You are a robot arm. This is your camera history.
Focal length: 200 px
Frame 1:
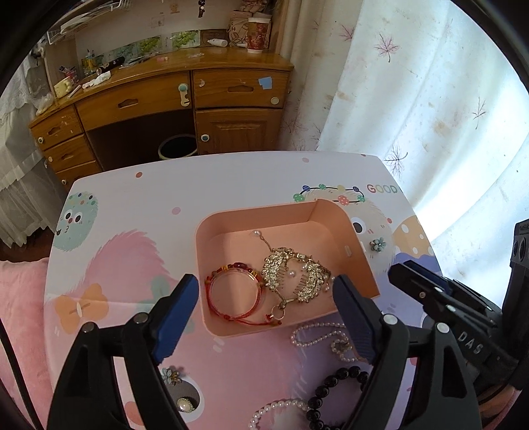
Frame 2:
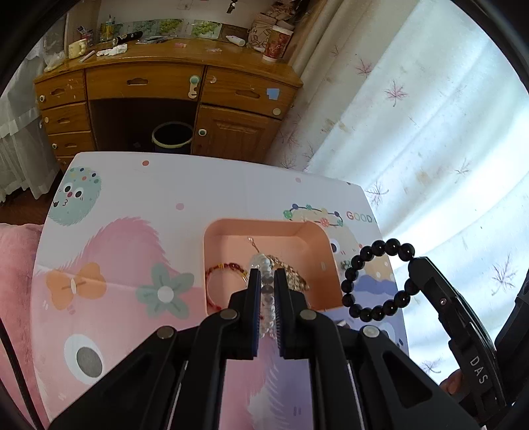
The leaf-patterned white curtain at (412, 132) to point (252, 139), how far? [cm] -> around 63.3 cm
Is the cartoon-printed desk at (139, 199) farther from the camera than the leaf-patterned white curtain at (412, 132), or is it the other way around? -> the leaf-patterned white curtain
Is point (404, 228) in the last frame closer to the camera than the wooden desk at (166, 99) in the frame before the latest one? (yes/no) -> yes
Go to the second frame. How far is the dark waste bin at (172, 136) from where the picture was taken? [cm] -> around 96.3 cm
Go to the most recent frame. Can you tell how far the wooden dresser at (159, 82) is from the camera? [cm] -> around 51.5 cm
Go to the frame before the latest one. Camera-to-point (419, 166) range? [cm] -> around 28.8 cm
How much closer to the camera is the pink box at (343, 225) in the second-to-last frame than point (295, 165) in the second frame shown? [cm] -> 42.3 cm
